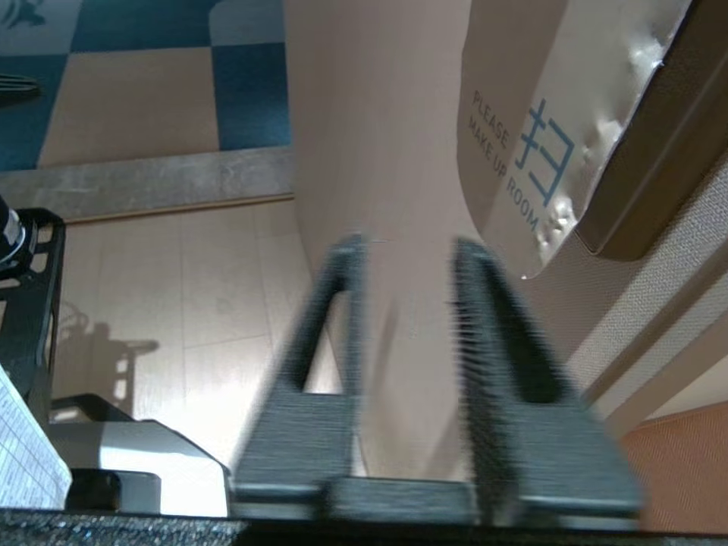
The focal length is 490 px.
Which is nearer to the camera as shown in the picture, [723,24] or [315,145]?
[723,24]

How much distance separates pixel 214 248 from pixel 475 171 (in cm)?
116.8

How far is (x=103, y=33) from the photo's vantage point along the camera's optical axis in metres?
1.92

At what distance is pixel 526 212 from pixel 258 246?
3.835 ft

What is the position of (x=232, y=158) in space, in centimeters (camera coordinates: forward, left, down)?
(147.1, 39.6, -34.2)

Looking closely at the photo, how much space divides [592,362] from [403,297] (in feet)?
0.95

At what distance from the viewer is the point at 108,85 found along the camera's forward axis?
168.4 centimetres

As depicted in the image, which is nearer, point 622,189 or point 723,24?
point 723,24

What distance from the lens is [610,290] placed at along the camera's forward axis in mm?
207

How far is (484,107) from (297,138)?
3.043ft

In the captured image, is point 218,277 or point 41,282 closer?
point 41,282

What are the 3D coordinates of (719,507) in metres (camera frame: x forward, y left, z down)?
(0.441, -0.322, 0.213)

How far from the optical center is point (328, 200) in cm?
81.5

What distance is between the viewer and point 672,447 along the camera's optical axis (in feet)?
1.56

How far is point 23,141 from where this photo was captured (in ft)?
4.90

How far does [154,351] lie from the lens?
109.3cm

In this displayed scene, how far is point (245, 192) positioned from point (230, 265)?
254 millimetres

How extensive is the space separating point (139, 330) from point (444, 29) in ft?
3.40

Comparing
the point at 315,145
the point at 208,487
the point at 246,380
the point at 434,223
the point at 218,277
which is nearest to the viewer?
the point at 434,223

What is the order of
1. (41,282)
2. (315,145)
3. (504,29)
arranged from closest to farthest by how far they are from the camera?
(504,29)
(41,282)
(315,145)

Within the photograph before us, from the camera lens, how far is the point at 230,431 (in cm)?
98.1

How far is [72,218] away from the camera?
1.31 metres

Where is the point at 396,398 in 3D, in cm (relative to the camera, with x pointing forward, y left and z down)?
(62.3, -4.1, 15.9)
